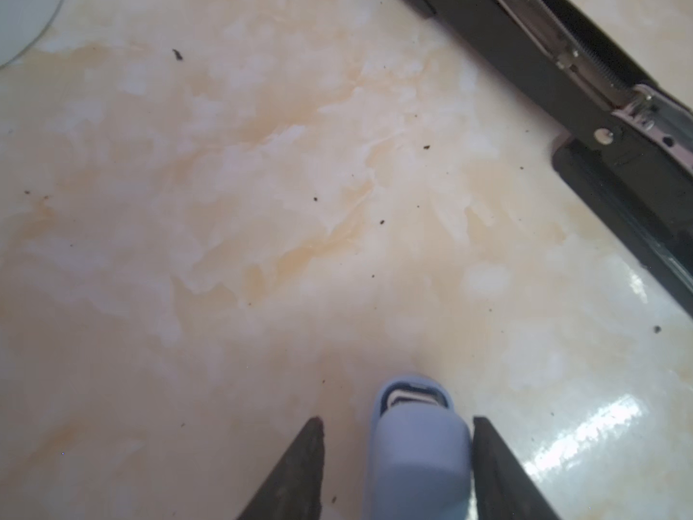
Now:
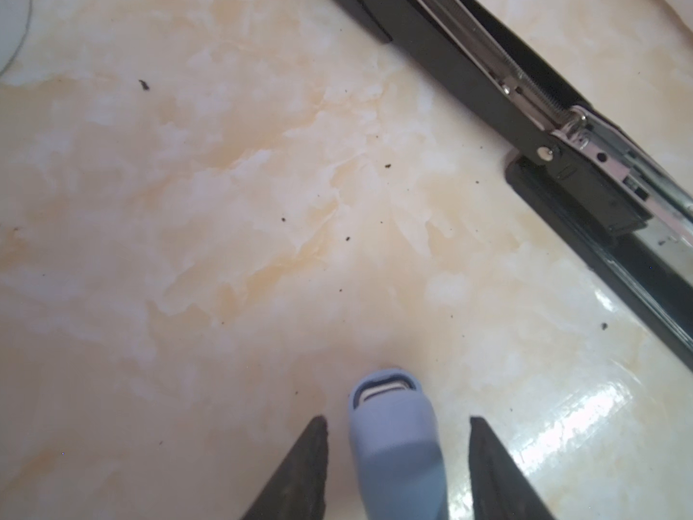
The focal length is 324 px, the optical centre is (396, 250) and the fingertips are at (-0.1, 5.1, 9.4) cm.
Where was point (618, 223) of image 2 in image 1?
[682, 216]
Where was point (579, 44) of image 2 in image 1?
[636, 24]
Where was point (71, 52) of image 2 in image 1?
[105, 20]
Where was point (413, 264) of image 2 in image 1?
[450, 252]
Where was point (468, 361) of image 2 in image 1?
[507, 359]
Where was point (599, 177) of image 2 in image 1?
[666, 163]
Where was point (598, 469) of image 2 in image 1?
[646, 484]
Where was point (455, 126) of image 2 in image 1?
[499, 107]
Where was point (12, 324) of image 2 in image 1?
[38, 294]
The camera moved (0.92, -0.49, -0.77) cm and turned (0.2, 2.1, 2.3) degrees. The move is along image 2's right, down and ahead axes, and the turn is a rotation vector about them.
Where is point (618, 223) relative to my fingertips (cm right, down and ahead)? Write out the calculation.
Same point in image 1: (682, 216)
Lens distortion: small
Corrected for the turn = (682, 216) rotated by (-0.2, -2.1, -2.3) degrees = (660, 207)
Parallax in x = 660 - 618 = 42 px
Pixels from centre = 660 - 396 = 264 px
Depth = (focal length * move right - pixels from centre * move ahead) / parallax = (324 * 0.92 - 264 * (-0.77)) / 42 = (298.08 - (-203.28)) / 42 = 501.36 / 42 = 11.9 cm
Right of the camera = (x - centre x) * depth / focal length = (618 - 396) * 11.9 / 324 = 8.2 cm
Down from the camera = (y - centre y) * depth / focal length = (223 - 250) * 11.9 / 324 = -1.0 cm
Offset = (right, down, depth) - fingertips = (8.2, -1.0, 11.9) - (-0.1, 5.1, 9.4) = (8.3, -6.1, 2.5) cm
If I closed now, would that point be between the fingertips? no
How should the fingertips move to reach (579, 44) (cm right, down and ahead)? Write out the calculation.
Same point in image 1: (636, 24)
Lens distortion: small
Corrected for the turn = (636, 24) rotated by (-0.2, -2.1, -2.3) degrees = (609, 22)
Parallax in x = 609 - 579 = 30 px
Pixels from centre = 609 - 396 = 213 px
Depth = (focal length * move right - pixels from centre * move ahead) / parallax = (324 * 0.92 - 213 * (-0.77)) / 30 = (298.08 - (-164.01)) / 30 = 462.09 / 30 = 15.4 cm
Right of the camera: about 8.8 cm
Down from the camera: about -9.2 cm
Offset = (right, down, depth) - fingertips = (8.8, -9.2, 15.4) - (-0.1, 5.1, 9.4) = (8.9, -14.3, 6.0) cm
If I closed now, would that point be between the fingertips? no
